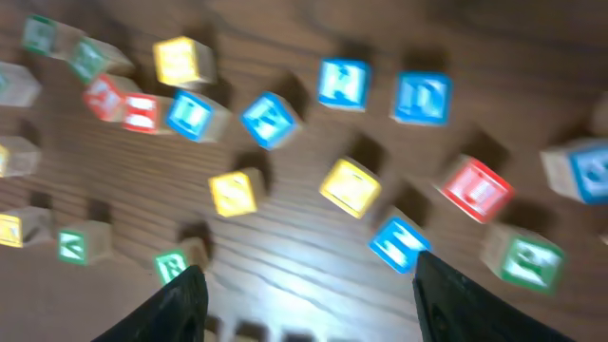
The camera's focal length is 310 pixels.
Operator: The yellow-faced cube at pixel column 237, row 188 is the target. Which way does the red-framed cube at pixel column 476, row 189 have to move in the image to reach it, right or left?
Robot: left
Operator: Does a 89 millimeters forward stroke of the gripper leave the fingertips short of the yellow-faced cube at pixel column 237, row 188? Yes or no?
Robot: yes
